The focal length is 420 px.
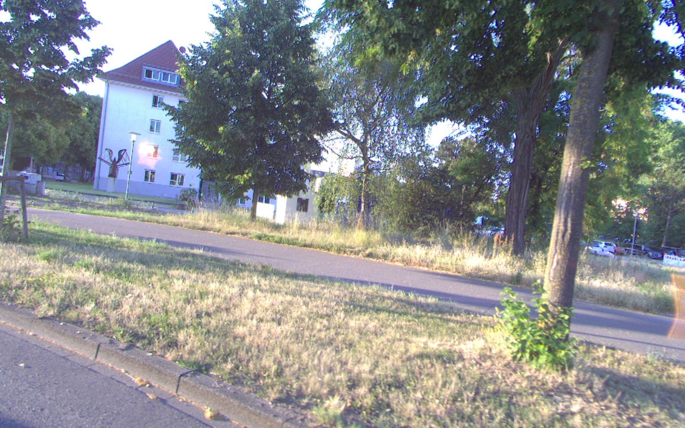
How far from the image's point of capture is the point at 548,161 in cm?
1881

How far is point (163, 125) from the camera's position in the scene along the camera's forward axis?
1861 inches

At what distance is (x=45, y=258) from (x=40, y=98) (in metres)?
3.40

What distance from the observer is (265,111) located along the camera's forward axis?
15.8m

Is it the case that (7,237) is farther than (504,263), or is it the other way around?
(504,263)

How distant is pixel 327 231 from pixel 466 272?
6696 millimetres

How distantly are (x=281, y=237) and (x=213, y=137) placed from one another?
16.3ft

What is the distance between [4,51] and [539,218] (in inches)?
837

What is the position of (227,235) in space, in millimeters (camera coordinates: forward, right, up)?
(14085, -3842, -705)

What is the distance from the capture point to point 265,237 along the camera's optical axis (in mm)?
13738

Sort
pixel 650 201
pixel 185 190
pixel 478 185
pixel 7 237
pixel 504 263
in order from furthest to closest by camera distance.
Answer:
1. pixel 650 201
2. pixel 185 190
3. pixel 478 185
4. pixel 504 263
5. pixel 7 237

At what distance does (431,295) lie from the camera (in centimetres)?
796

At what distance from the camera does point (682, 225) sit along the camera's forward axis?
2246 inches

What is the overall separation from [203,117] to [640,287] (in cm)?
1451

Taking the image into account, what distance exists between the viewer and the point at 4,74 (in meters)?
7.58

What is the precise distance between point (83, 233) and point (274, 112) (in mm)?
8281

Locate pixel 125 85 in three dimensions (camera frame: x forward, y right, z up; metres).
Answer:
(45.64, -23.45, 13.38)

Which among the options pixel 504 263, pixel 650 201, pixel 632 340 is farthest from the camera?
pixel 650 201

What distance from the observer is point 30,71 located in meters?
7.89

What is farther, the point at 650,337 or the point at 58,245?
the point at 58,245

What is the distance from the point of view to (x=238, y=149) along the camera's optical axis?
587 inches

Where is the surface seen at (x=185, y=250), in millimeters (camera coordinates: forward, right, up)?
(9920, -3704, -828)

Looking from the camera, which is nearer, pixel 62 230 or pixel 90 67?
pixel 90 67
